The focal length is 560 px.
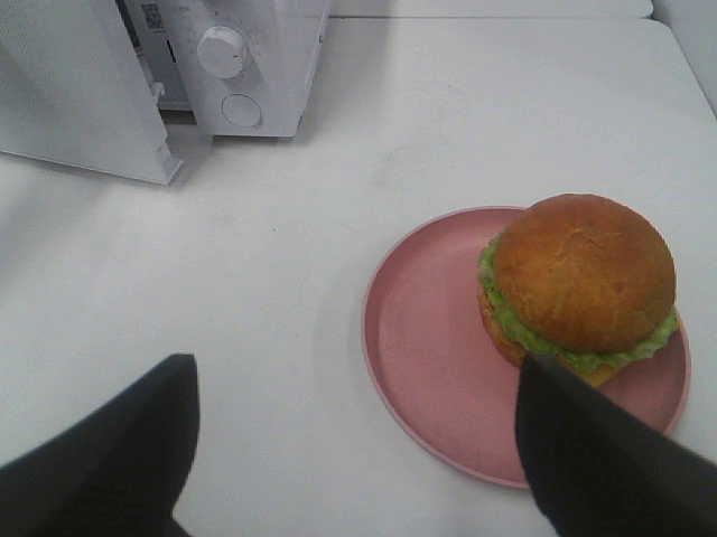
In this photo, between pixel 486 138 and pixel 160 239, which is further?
pixel 486 138

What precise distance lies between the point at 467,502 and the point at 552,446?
254 millimetres

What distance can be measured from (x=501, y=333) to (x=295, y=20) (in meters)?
0.322

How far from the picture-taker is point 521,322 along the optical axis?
0.338 metres

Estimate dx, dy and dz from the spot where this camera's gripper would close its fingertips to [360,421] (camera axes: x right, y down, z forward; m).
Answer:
(0.001, 0.082, 0.242)

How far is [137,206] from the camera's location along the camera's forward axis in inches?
19.63

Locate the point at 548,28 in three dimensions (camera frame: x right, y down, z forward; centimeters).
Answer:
(22.1, -25.5, 65.8)

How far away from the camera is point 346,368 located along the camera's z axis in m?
0.387

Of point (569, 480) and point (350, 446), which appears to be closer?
point (569, 480)

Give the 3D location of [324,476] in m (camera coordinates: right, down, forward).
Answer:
(-0.021, 0.140, 0.342)

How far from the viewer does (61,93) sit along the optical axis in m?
0.442

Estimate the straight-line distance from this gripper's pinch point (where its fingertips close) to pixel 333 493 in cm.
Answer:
24.5

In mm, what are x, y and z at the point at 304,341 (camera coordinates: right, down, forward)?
(-39, 69, 403)

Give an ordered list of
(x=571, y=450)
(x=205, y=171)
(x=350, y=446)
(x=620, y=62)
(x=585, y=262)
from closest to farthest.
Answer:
1. (x=571, y=450)
2. (x=585, y=262)
3. (x=350, y=446)
4. (x=205, y=171)
5. (x=620, y=62)

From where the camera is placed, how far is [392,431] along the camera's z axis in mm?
357

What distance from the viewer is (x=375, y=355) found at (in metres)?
0.381

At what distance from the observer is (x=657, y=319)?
0.310 meters

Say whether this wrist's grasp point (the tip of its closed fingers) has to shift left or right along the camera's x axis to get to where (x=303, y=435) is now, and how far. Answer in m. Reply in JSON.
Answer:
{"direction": "left", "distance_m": 0.036}

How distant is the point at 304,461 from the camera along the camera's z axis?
34.9 cm

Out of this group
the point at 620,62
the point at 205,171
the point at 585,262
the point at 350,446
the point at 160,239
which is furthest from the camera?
the point at 620,62

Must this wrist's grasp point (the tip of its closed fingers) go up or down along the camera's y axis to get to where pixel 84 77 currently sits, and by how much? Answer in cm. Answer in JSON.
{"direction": "up", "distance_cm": 15.7}

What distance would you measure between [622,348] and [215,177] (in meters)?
0.366

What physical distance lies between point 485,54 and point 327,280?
351mm

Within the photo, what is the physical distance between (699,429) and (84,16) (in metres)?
0.477

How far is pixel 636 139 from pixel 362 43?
0.317 metres

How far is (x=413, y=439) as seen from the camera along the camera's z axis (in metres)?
0.337

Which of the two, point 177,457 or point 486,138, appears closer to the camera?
point 177,457
